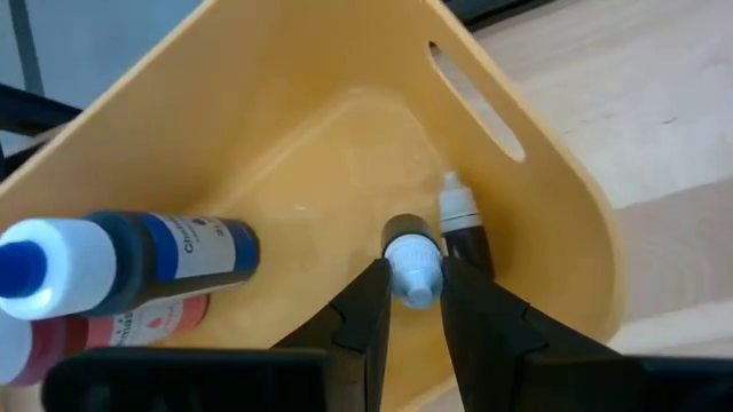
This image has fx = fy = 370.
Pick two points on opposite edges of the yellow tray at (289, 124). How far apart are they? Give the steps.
Actual size ≈ 17.4 cm
Opposite edges: (15, 173), (586, 173)
Size in the image = 586 - 15 = 571 px
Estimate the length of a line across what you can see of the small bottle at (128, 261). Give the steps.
Actual size ≈ 3.2 cm
Opposite edges: (125, 212), (131, 309)
Size in the image = √((131 - 125)² + (309 - 212)²) = 97 px
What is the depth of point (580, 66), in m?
0.171
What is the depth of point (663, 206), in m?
0.160
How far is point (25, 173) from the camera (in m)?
0.119
